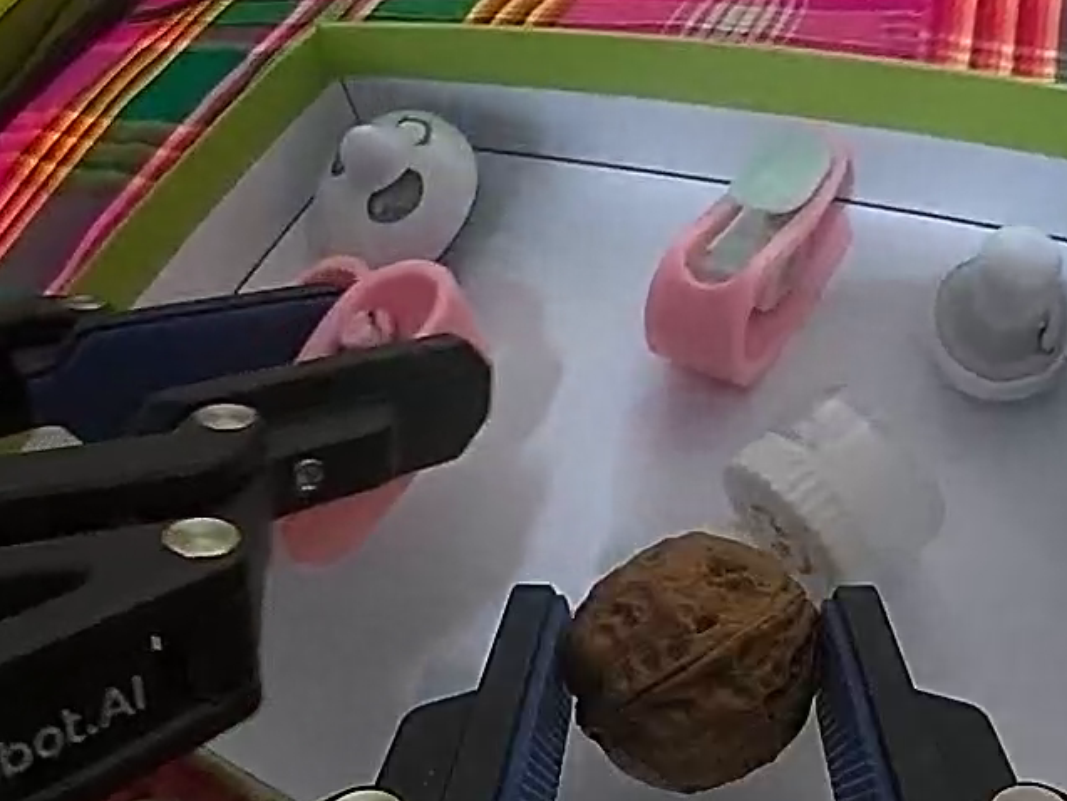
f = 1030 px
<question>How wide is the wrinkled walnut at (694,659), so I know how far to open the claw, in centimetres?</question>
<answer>2.8 centimetres</answer>
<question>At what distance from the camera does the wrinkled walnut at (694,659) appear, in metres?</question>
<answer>0.105 metres</answer>
